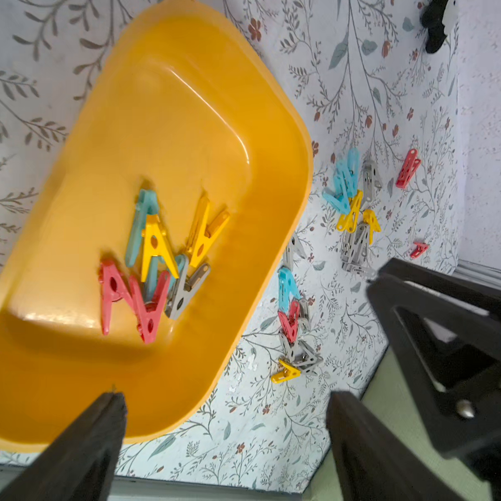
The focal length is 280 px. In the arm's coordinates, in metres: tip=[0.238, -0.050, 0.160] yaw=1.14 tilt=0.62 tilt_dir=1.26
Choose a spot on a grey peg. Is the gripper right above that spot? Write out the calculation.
Grey peg: pixel (187, 286)
Spot straight below the gripper: (115, 253)
Offset right in the picture ≈ 0.053 m
Offset up in the picture ≈ -0.042 m
Picture right, in the arm's axes = (cos(yaw), sin(yaw)) = (cos(1.14), sin(1.14)) = (0.418, 0.909)
Picture up, in the arm's axes = (-sin(yaw), cos(yaw)) = (-0.909, 0.418)
Move = offset right * picture right + offset up * picture up = 0.053 * (0.418, 0.909) + (-0.042) * (-0.909, 0.418) = (0.060, 0.031) m
Target = tip + move = (0.238, -0.050) + (0.060, 0.031) = (0.298, -0.019) m
Length of the move = sqrt(0.060^2 + 0.031^2) = 0.068 m
Lined up (within 0.02 m)? 0.068 >= 0.02, so no
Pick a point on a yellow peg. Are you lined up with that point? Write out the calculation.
Yellow peg: pixel (156, 242)
Spot straight below the gripper: (115, 253)
Offset right in the picture ≈ 0.026 m
Offset up in the picture ≈ 0.009 m
Picture right, in the arm's axes = (cos(yaw), sin(yaw)) = (cos(1.14), sin(1.14)) = (0.418, 0.909)
Picture up, in the arm's axes = (-sin(yaw), cos(yaw)) = (-0.909, 0.418)
Move = offset right * picture right + offset up * picture up = 0.026 * (0.418, 0.909) + 0.009 * (-0.909, 0.418) = (0.003, 0.027) m
Target = tip + move = (0.238, -0.050) + (0.003, 0.027) = (0.241, -0.023) m
Length of the move = sqrt(0.003^2 + 0.027^2) = 0.027 m
Lined up (within 0.02 m)? 0.027 >= 0.02, so no
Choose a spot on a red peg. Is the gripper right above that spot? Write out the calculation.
Red peg: pixel (115, 289)
Spot straight below the gripper: (115, 253)
Offset right in the picture ≈ -0.007 m
Offset up in the picture ≈ -0.022 m
Picture right, in the arm's axes = (cos(yaw), sin(yaw)) = (cos(1.14), sin(1.14)) = (0.418, 0.909)
Picture up, in the arm's axes = (-sin(yaw), cos(yaw)) = (-0.909, 0.418)
Move = offset right * picture right + offset up * picture up = -0.007 * (0.418, 0.909) + (-0.022) * (-0.909, 0.418) = (0.017, -0.016) m
Target = tip + move = (0.238, -0.050) + (0.017, -0.016) = (0.255, -0.066) m
Length of the move = sqrt(0.017^2 + (-0.016)^2) = 0.023 m
Lined up (within 0.02 m)? 0.023 >= 0.02, so no
